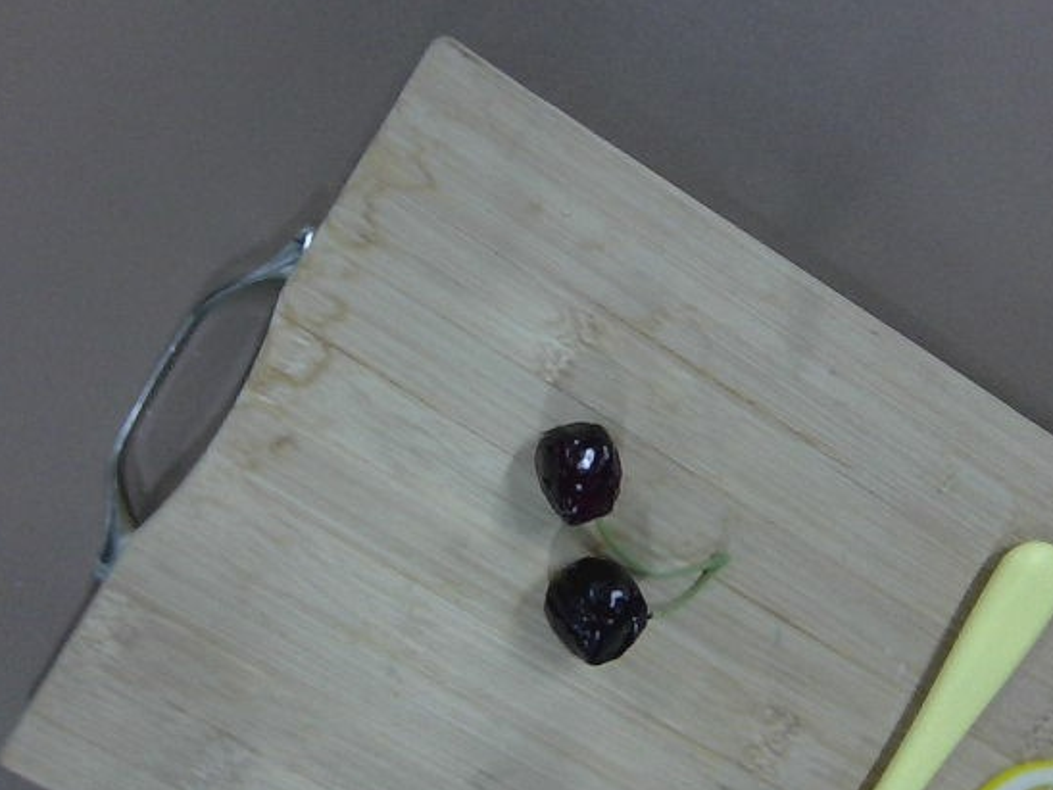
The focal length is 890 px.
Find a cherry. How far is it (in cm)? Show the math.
Location: (577, 454)
Edges: (564, 424), (595, 517)
Apparent span = sqrt((595 - 564)^2 + (517 - 424)^2) = 98 px
Real span: about 2.5 cm
Depth = focal length * real span / apparent span = 890 * 2.5 / 98 = 22.7 cm
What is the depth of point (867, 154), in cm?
25.4
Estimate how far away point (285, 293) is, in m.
0.235
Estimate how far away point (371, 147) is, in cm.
23.1
